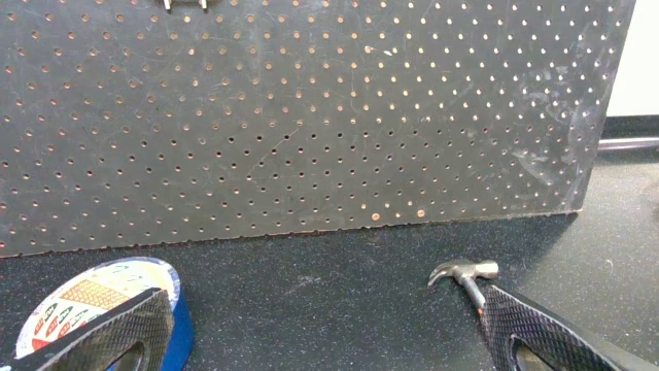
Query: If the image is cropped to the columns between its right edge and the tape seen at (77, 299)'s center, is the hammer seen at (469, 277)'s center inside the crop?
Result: yes
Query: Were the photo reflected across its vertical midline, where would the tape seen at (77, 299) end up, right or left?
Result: right
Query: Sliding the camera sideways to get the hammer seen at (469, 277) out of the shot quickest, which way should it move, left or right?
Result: left
